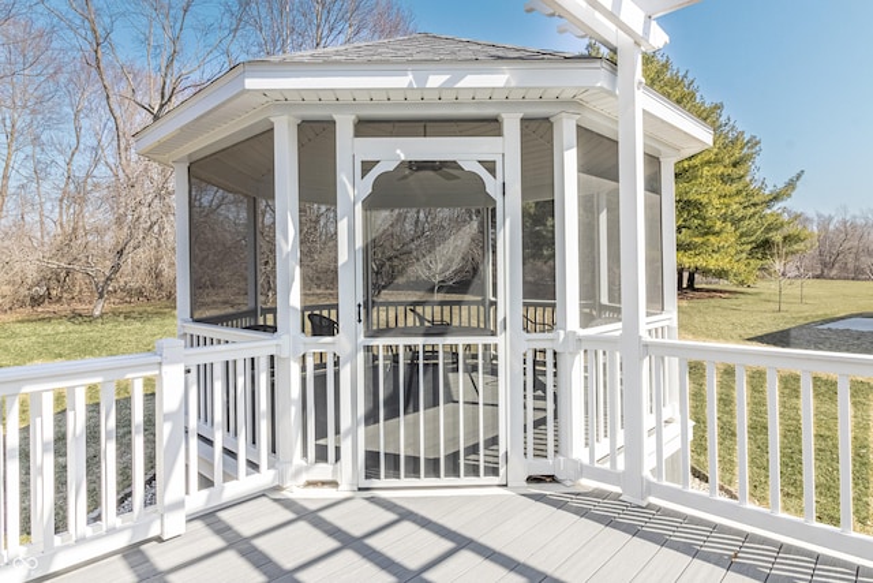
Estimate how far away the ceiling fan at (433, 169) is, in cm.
308.0
